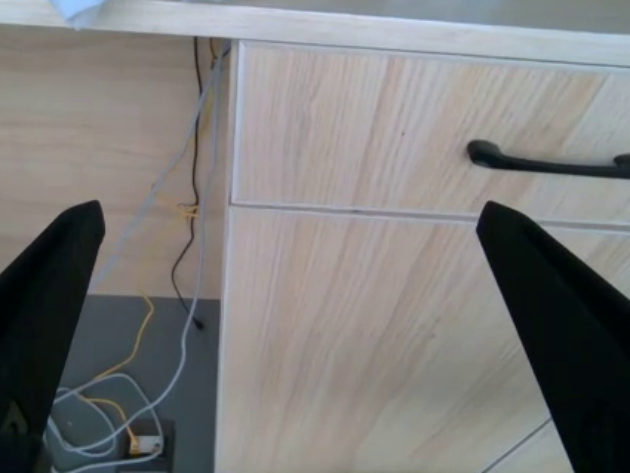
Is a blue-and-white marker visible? No
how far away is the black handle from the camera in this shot 30.1 cm
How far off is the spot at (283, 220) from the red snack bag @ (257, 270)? Not in view
